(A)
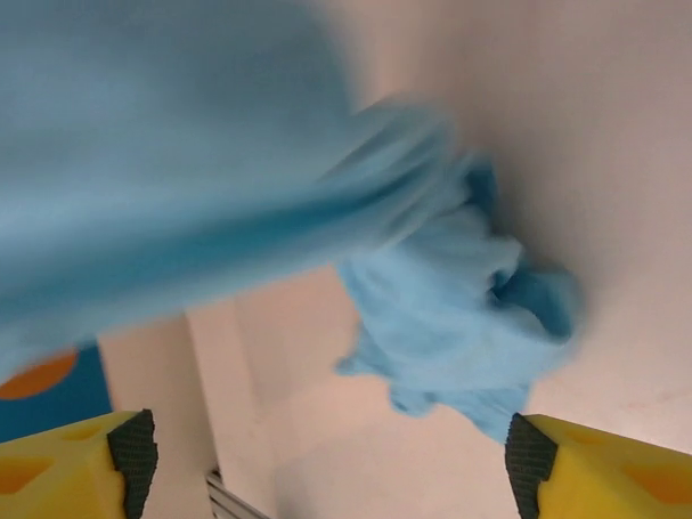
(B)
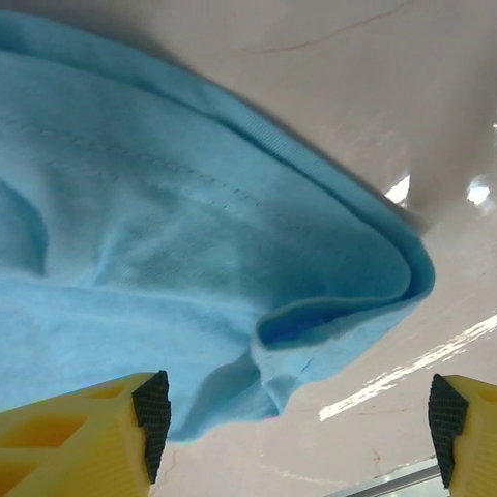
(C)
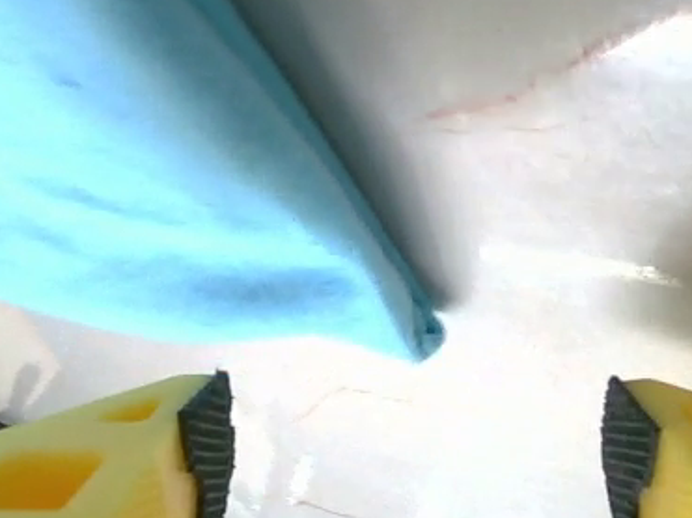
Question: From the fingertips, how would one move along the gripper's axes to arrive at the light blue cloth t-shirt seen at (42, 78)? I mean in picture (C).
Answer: Should be 0.058m to the left, 0.032m up and 0.035m forward.

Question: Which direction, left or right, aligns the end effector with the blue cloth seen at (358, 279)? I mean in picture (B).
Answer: The blue cloth seen at (358, 279)? right.

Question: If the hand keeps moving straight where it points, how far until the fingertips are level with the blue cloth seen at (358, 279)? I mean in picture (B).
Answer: About 0.038m along the axis.

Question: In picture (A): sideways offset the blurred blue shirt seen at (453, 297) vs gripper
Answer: Maybe 0.062m to the right.

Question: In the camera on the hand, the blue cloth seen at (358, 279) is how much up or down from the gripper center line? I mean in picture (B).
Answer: Moving 0.008m up aligns it.

